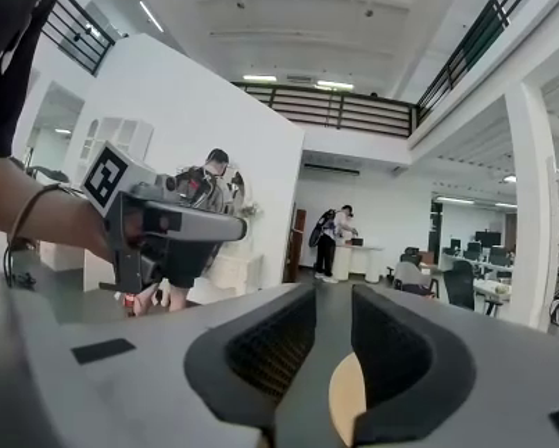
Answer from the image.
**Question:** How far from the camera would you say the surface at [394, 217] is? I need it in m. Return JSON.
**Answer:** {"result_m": 4.09}

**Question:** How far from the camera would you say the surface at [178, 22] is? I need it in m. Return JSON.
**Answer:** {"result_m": 3.96}

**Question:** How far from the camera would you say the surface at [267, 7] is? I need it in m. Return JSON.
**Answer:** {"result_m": 3.61}

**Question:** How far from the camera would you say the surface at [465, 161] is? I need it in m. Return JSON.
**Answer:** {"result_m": 2.76}

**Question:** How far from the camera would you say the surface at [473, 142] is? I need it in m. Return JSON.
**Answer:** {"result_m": 2.08}

